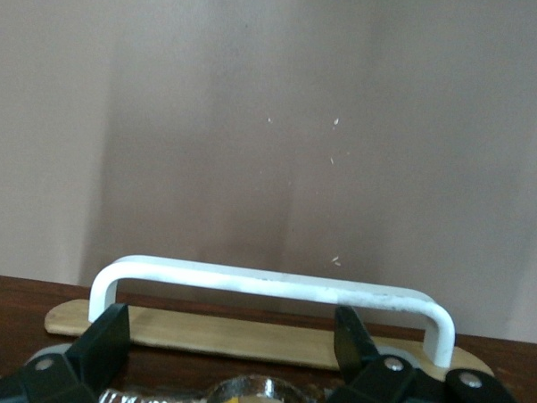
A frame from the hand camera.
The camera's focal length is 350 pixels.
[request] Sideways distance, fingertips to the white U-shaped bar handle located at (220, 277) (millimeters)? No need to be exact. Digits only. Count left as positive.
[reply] 4
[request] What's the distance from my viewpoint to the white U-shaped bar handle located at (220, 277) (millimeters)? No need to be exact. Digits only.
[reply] 152
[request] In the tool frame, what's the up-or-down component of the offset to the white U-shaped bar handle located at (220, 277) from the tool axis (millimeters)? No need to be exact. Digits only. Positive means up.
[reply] 26
